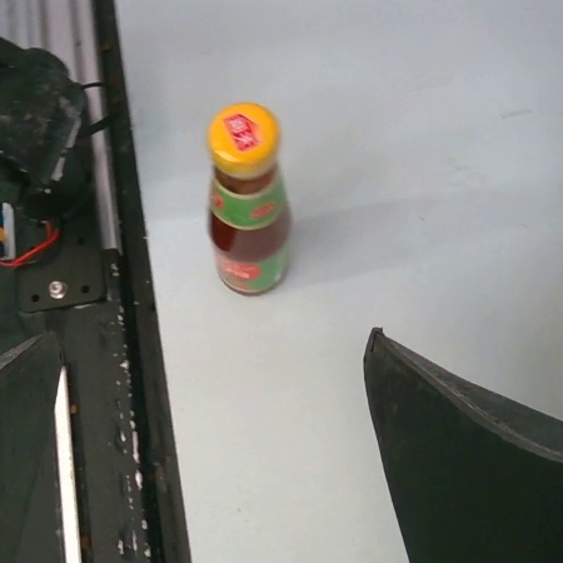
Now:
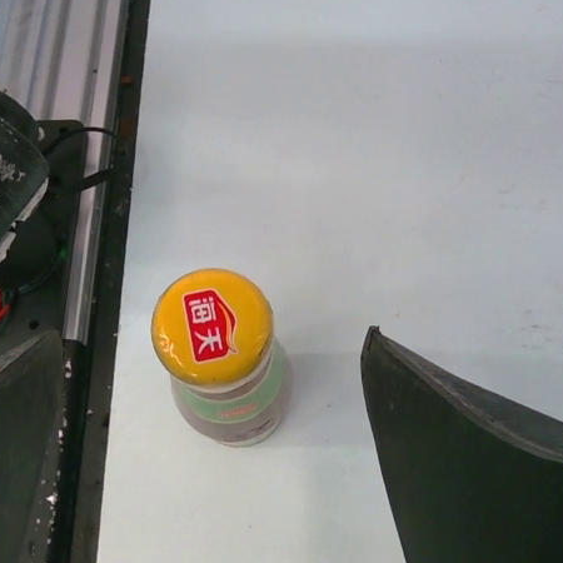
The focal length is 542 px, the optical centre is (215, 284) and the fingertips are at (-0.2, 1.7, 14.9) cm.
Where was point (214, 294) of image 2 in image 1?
[242, 116]
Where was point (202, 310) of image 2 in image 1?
[240, 126]
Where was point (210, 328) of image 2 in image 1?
[244, 133]
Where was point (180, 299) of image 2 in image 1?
[226, 124]
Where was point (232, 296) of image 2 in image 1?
[253, 115]
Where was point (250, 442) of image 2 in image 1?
[269, 288]
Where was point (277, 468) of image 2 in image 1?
[294, 310]
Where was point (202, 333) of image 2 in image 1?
[239, 136]
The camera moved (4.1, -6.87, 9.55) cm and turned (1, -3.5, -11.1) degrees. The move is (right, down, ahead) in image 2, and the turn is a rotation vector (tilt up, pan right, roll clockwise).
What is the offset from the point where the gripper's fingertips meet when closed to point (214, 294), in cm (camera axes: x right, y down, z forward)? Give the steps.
In image 1: (242, 116)
Lens distortion: small
With the camera's turn undone = (242, 116) rotated by (-1, 3.5, 11.1) degrees = (306, 137)
Parallax in y = 137 - 294 = -157 px
Pixels from centre = 137 - 284 = -147 px
Depth = (focal length * move down - pixels from centre * move ahead) / parallax = (542 * (-6.87) - (-147) * 9.55) / (-157) = (-3723.54 - (-1403.85)) / (-157) = -2319.69 / (-157) = 14.8 cm
Right of the camera = (x - centre x) * depth / focal length = (214 - 215) * 14.8 / 542 = 0.0 cm
Down from the camera = (y - centre y) * depth / focal length = (294 - 284) * 14.8 / 542 = 0.3 cm
From the fingertips = (right, down, depth) - fingertips = (0.0, 0.3, 14.8) - (-0.2, 1.7, 14.9) = (0.2, -1.4, -0.1) cm
Would the fingertips close on that exact spot? maybe
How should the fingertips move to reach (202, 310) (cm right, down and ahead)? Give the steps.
In image 1: (240, 126)
Lens distortion: small
With the camera's turn undone = (240, 126) rotated by (-1, 3.5, 11.1) degrees = (302, 146)
Parallax in y = 146 - 310 = -164 px
Pixels from centre = 146 - 284 = -138 px
Depth = (focal length * move down - pixels from centre * move ahead) / parallax = (542 * (-6.87) - (-138) * 9.55) / (-164) = (-3723.54 - (-1317.9)) / (-164) = -2405.64 / (-164) = 14.7 cm
Right of the camera = (x - centre x) * depth / focal length = (202 - 215) * 14.7 / 542 = -0.4 cm
Down from the camera = (y - centre y) * depth / focal length = (310 - 284) * 14.7 / 542 = 0.7 cm
From the fingertips = (right, down, depth) - fingertips = (-0.4, 0.7, 14.7) - (-0.2, 1.7, 14.9) = (-0.2, -1.0, -0.2) cm
Would the fingertips close on that exact spot? maybe
